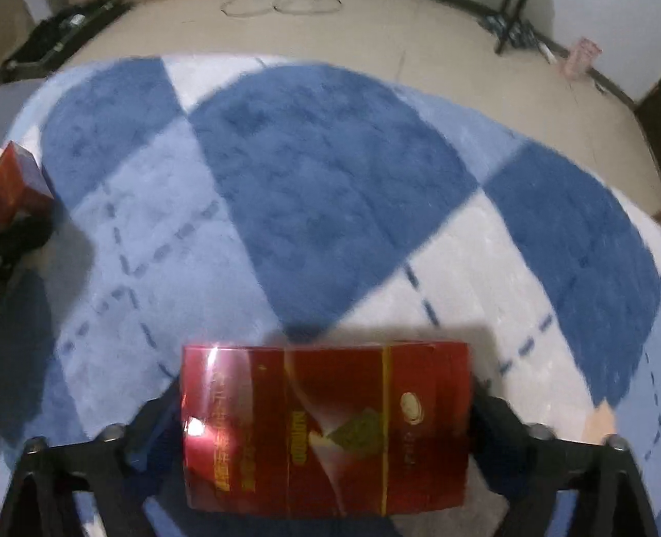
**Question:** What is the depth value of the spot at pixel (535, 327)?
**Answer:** 115 mm

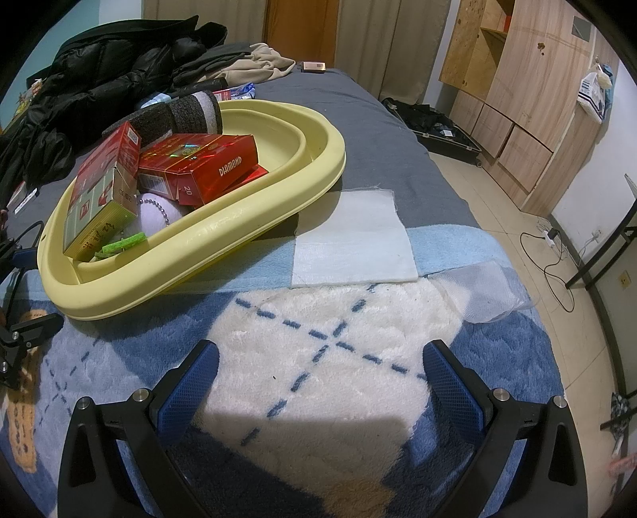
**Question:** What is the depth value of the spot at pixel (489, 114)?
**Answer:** 1131 mm

